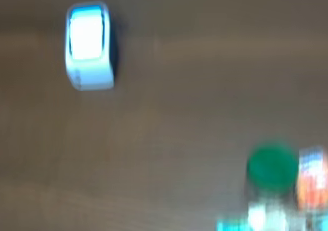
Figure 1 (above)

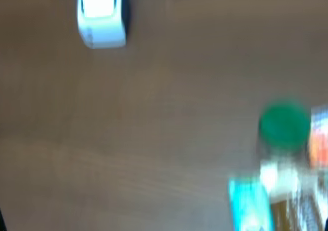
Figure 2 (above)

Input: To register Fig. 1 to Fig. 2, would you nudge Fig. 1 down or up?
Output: up
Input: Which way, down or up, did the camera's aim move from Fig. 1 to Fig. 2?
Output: down
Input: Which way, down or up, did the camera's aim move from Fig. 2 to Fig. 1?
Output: up
